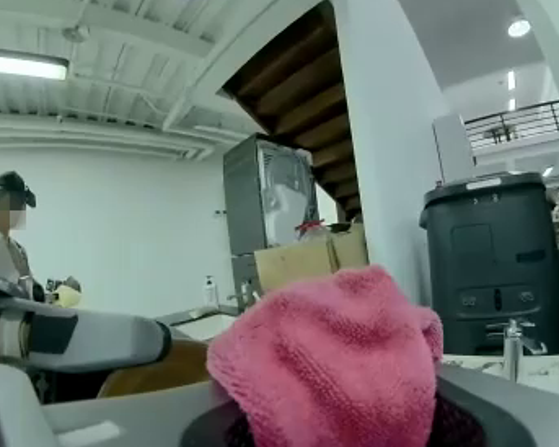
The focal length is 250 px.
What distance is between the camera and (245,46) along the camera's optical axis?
1.70m

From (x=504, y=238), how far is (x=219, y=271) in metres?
3.34

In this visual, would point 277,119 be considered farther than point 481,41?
No

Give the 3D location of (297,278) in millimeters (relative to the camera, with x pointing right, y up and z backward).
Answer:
(72, -237, -1071)

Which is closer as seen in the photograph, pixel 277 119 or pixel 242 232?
pixel 242 232

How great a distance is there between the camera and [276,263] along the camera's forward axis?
1183 mm

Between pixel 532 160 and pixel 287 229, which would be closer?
pixel 287 229

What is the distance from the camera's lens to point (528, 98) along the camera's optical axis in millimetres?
3106

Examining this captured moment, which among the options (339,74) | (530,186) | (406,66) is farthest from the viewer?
(339,74)

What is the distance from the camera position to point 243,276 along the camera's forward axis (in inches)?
74.81

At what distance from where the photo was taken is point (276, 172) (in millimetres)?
1808

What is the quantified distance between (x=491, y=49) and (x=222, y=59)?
197.84 inches

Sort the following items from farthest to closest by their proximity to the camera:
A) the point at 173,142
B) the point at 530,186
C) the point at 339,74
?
1. the point at 173,142
2. the point at 339,74
3. the point at 530,186

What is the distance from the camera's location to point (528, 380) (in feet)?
0.97

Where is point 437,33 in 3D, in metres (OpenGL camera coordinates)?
(2.611, 3.686, -3.350)

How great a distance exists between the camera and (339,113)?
224.8 cm

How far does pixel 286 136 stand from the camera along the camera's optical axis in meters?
2.67

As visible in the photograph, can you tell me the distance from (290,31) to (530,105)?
530.2 cm

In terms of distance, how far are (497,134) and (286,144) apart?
502.5 cm

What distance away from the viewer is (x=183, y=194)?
340.1 cm

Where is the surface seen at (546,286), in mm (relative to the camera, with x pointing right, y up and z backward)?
(952, -226, -533)

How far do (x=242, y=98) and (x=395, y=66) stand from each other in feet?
4.93

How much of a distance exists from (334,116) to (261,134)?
0.93 meters
